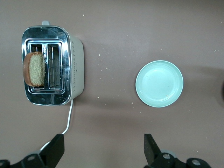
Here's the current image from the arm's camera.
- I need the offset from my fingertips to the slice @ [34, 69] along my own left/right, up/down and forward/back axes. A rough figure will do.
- 9 in to the left, 3 in up, 9 in forward
